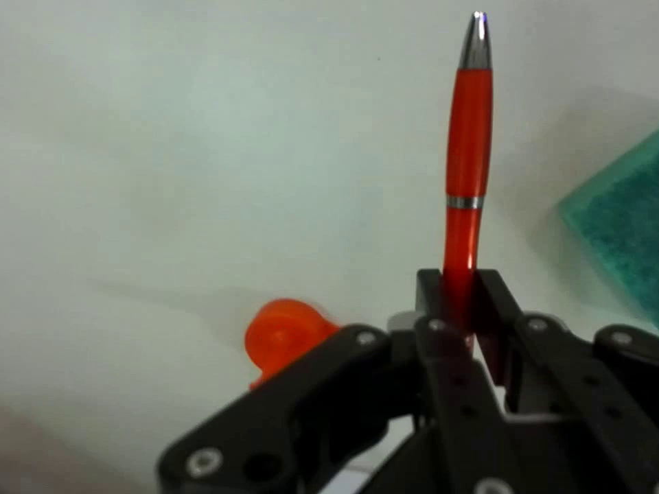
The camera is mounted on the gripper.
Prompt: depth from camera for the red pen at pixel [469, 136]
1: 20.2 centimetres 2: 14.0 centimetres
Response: 2

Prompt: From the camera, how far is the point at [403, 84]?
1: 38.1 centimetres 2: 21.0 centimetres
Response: 2

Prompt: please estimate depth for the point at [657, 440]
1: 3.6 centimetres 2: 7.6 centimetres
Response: 2

